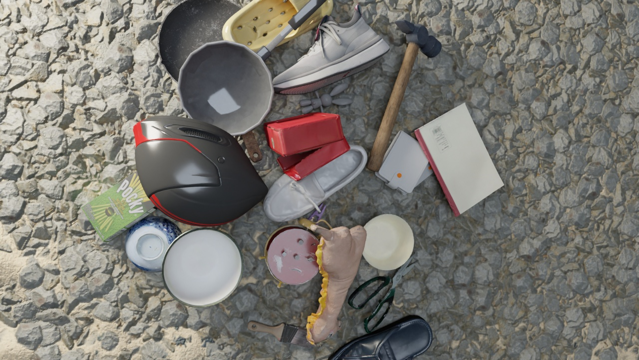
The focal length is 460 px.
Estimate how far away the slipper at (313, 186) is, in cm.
94.7
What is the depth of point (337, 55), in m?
0.89
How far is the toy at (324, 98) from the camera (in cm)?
96.6
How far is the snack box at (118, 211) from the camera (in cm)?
89.5
